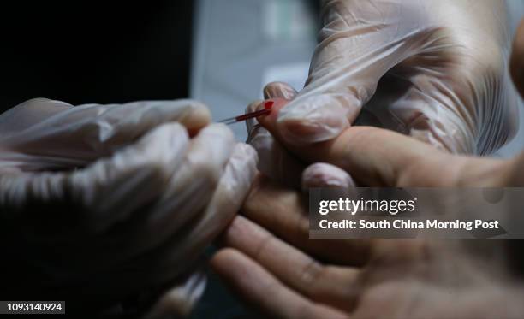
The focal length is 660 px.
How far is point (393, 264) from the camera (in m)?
0.180
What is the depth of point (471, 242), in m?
0.173
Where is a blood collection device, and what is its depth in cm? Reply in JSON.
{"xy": [249, 115], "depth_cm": 22.9}
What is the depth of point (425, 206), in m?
0.184
